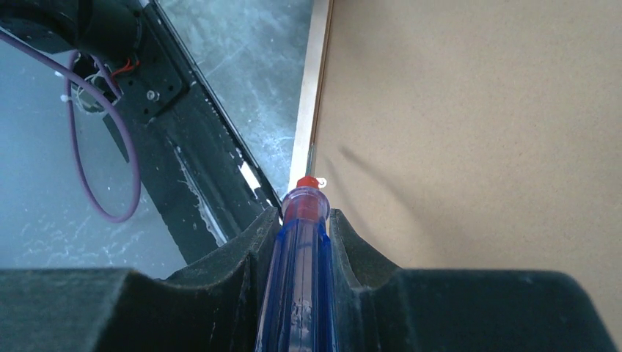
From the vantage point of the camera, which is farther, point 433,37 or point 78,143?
point 78,143

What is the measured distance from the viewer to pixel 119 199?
1.191 feet

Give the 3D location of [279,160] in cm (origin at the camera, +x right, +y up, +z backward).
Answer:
(-3.6, 1.3, -30.8)

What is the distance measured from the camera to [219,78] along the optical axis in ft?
1.08

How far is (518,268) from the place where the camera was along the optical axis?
238mm

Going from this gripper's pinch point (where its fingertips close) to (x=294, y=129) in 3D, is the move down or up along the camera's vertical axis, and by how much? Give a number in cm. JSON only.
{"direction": "up", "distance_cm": 6.2}

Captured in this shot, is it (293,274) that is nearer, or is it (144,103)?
(293,274)

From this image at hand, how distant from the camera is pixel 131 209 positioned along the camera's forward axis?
0.33m

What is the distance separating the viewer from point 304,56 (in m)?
0.30

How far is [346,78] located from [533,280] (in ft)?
0.86

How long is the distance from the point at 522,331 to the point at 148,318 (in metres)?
0.04

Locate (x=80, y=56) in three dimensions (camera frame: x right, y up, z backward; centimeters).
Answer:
(-28.3, 14.2, -37.6)

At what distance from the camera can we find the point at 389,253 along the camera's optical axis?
0.877ft

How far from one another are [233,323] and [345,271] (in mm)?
27

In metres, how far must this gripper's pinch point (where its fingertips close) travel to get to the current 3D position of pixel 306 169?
0.13

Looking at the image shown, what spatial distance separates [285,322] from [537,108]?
9.49 inches

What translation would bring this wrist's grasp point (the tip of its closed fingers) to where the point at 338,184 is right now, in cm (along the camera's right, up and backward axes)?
(2.5, 1.0, -12.9)

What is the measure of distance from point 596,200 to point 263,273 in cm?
24.8

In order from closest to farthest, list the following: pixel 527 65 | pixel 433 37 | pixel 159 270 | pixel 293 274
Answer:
pixel 293 274, pixel 527 65, pixel 433 37, pixel 159 270

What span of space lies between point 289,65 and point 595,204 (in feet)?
0.89

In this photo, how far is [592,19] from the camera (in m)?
0.22

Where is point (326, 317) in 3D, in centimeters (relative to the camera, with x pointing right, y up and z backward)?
(0.3, -4.3, -9.5)

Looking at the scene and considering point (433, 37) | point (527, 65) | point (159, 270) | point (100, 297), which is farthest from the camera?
point (159, 270)

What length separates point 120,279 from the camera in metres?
0.03

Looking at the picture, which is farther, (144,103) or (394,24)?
(144,103)

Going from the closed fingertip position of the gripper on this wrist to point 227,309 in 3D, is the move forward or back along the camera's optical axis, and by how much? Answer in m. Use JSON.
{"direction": "back", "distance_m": 0.090}

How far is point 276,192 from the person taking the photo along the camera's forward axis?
12.15 inches
